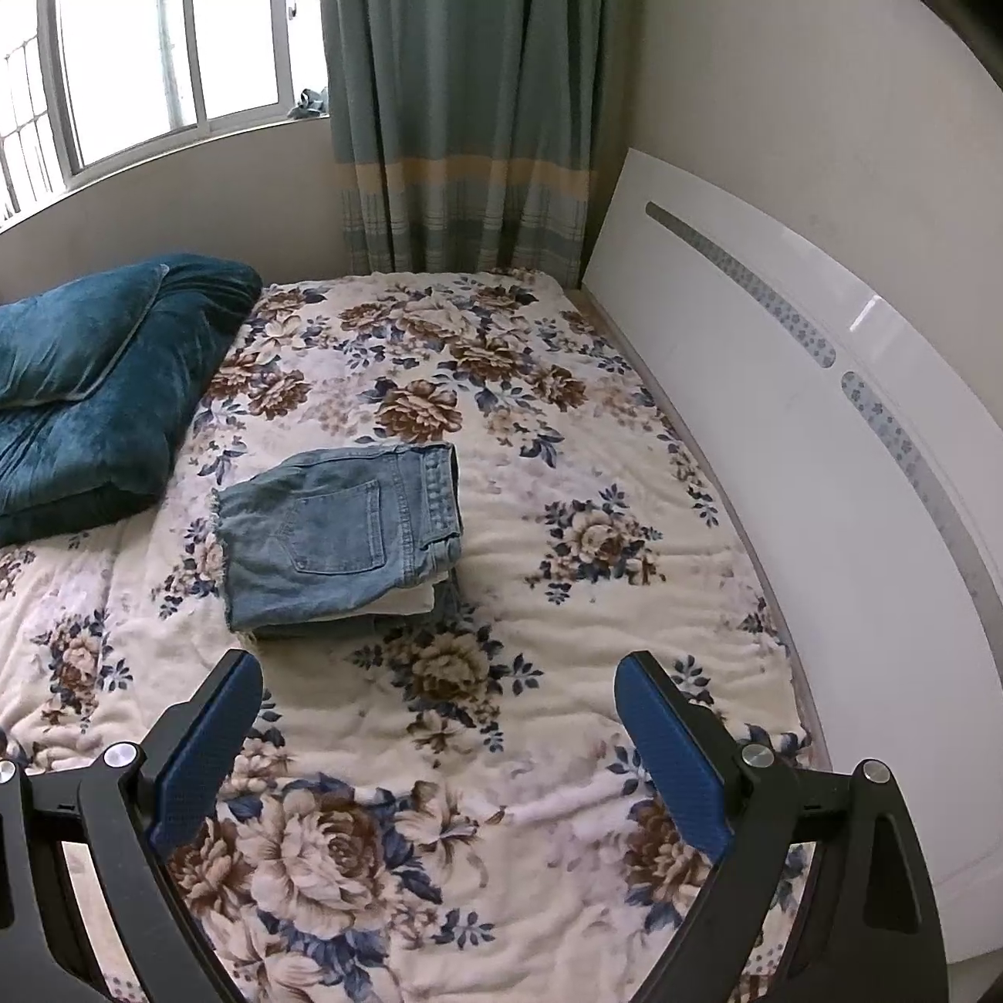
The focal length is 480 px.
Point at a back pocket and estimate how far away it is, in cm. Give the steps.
Position in the image: (330, 534)
Endpoints: (282, 542), (380, 523)
Size in pixels = sqrt((380 - 282)^2 + (542 - 523)^2) = 100 px
Actual size ≈ 13.0 cm
Depth = focal length * actual size / size in pixels = 480 * 13.0 / 100 = 62.4 cm
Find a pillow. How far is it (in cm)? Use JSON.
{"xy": [52, 346], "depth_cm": 73.3}
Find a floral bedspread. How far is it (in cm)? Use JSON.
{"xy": [441, 816], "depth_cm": 48.0}
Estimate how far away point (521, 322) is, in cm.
109.3
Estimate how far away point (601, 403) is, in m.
0.919
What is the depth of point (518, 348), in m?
1.019
